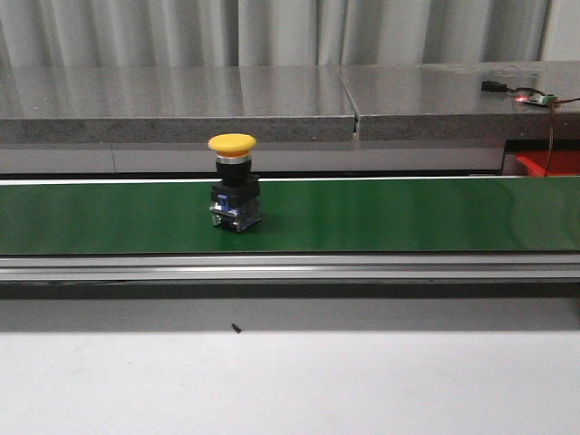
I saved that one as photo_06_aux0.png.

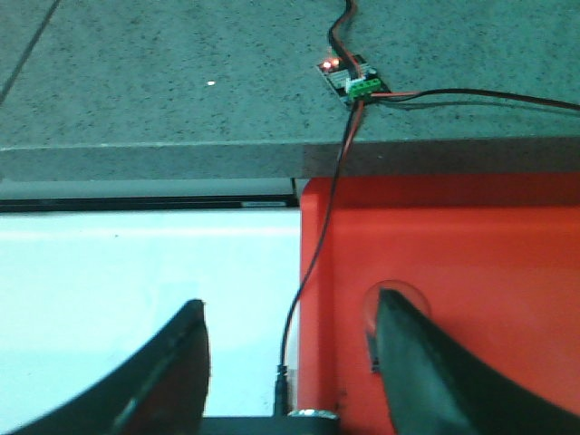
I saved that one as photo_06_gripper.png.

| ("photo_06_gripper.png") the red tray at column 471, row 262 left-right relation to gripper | Right |
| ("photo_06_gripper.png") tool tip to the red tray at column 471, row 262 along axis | 8 in |
